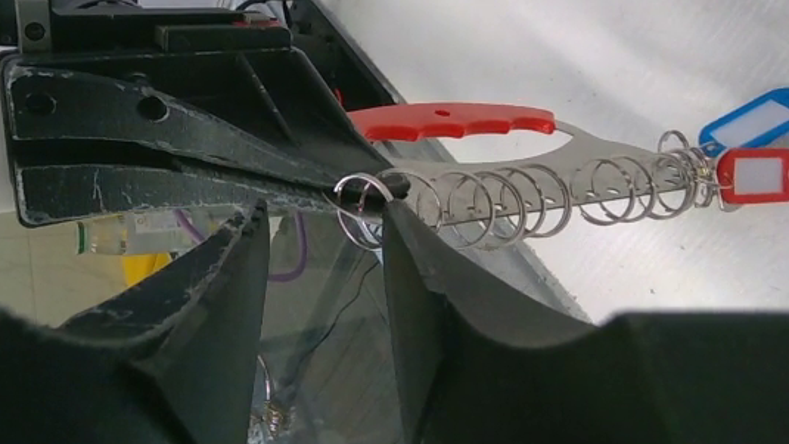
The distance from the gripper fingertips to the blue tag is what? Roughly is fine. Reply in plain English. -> Approximately 0.22m.
